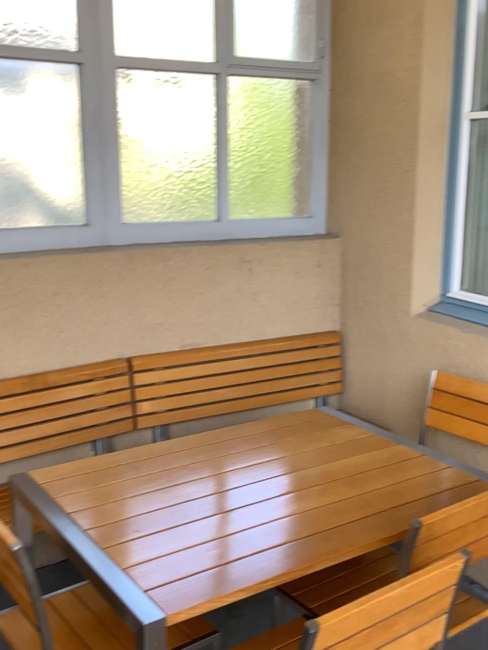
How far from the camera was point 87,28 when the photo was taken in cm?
317

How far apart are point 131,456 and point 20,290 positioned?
0.95m

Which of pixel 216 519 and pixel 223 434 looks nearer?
pixel 216 519

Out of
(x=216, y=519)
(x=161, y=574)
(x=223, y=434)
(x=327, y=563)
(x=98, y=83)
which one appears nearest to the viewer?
(x=161, y=574)

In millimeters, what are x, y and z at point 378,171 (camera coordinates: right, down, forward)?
(599, -679, 3459)

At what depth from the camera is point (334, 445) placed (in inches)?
100

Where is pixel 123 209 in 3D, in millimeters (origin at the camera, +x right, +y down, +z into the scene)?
(-516, -500, 3402)

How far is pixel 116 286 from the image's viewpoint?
3.28 meters

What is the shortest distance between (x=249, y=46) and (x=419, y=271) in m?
1.26

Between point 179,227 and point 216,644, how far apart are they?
170 centimetres

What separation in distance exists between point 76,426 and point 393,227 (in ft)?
5.19

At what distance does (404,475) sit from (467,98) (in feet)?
5.64

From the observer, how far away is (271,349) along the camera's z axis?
3639mm

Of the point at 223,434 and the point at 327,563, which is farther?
the point at 223,434

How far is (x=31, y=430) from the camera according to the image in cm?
307

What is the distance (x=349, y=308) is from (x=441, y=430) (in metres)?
0.91

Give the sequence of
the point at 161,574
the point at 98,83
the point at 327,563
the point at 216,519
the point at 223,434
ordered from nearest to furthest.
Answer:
the point at 161,574 → the point at 327,563 → the point at 216,519 → the point at 223,434 → the point at 98,83

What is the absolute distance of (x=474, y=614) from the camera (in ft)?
7.00

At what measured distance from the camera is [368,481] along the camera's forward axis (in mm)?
2269

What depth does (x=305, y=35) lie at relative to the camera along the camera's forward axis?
3616 mm

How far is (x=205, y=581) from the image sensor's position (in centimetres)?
173

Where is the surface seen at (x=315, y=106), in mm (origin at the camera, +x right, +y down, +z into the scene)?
(344, -1046, 3714)
